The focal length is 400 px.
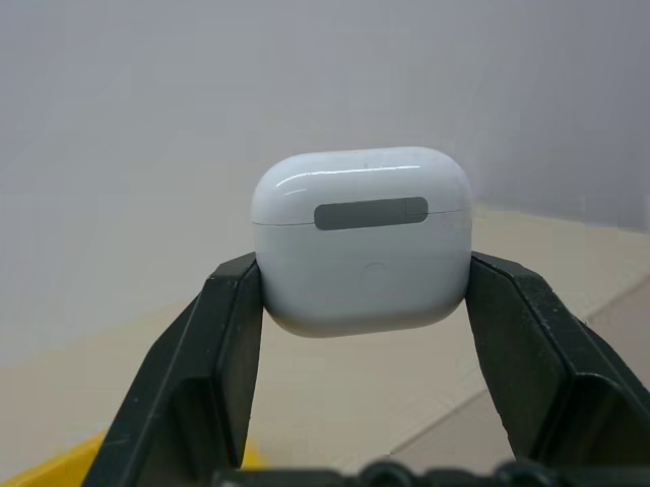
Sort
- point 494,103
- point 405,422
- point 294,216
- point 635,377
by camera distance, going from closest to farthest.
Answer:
1. point 635,377
2. point 294,216
3. point 405,422
4. point 494,103

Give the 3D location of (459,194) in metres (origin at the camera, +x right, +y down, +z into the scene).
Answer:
(0.029, -0.011, 0.087)

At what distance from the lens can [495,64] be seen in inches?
31.34

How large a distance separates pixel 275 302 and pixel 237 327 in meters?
0.019

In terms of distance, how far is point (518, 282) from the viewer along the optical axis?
2.99 inches

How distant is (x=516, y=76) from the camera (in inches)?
32.55

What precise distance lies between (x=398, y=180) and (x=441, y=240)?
0.65 inches

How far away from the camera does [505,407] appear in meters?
0.074

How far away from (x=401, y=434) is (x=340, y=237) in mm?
270

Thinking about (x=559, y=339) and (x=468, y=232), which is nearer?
(x=559, y=339)

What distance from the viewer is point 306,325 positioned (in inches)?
3.57

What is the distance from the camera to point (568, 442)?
63 millimetres

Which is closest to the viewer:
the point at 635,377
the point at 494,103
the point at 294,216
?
the point at 635,377

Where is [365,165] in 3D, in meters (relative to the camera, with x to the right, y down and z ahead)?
(0.008, -0.017, 0.087)

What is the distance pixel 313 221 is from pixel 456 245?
0.032m

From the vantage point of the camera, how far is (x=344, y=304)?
8.9 cm

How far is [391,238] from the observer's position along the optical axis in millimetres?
87

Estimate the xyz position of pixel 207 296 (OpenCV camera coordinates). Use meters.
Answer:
(-0.022, 0.010, 0.076)

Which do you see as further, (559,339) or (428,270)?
(428,270)

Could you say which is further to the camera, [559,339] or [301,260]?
[301,260]

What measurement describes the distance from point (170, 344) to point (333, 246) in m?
0.038

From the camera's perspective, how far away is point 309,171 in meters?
0.086
